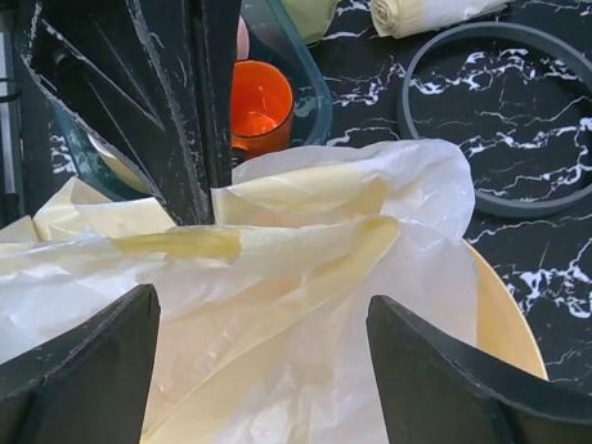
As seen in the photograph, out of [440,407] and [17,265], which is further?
[17,265]

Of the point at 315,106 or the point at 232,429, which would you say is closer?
the point at 232,429

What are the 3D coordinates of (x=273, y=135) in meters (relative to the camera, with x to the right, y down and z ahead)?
(-0.022, -0.081, 0.478)

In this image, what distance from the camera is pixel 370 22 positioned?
0.64 meters

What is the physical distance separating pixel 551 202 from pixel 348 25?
1.036ft

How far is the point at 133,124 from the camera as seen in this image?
6.26 inches

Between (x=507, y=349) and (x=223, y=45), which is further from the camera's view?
(x=507, y=349)

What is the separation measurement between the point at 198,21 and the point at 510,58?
586 millimetres

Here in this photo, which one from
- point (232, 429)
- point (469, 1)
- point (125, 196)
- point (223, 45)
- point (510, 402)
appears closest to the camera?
point (510, 402)

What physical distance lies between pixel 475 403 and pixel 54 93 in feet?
0.49

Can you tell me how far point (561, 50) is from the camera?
0.63 meters

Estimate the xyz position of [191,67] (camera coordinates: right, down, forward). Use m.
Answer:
(-0.029, -0.043, 0.140)

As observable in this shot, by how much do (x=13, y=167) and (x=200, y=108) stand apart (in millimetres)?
474

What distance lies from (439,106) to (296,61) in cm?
18.6

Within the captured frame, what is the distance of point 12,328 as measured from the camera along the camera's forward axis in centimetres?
17.8

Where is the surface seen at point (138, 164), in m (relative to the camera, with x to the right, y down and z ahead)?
(-0.052, -0.019, 0.163)

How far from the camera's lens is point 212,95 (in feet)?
0.48

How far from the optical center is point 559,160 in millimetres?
582

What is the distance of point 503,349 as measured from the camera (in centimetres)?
26.4

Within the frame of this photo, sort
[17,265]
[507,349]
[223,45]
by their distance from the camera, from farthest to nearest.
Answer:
[507,349] → [17,265] → [223,45]

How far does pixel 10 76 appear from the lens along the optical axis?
0.58 m

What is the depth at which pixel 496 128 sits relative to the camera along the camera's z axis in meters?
0.59

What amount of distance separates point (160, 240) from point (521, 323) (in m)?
0.19
